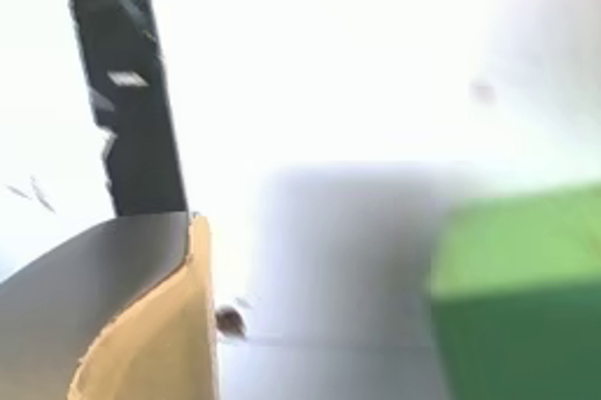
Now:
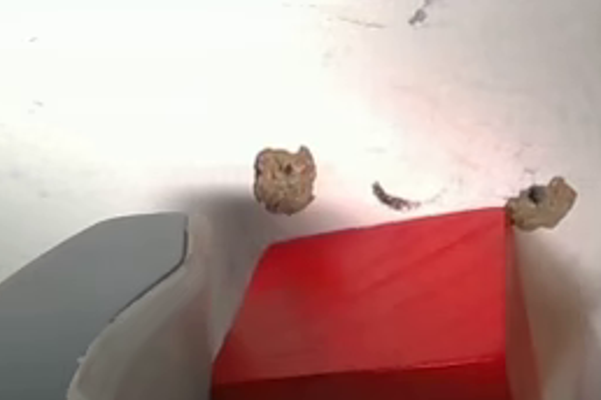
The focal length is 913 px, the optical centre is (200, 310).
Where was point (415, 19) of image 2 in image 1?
out of view
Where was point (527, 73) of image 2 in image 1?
out of view
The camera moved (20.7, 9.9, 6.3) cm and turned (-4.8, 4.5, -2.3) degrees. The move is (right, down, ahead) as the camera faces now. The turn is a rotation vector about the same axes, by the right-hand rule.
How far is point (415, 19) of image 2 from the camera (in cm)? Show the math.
In image 1: out of view, so can't triangulate
Depth by eye ≈ 12.8 cm
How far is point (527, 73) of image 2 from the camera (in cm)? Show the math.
In image 1: out of view, so can't triangulate
Depth by eye ≈ 12.7 cm
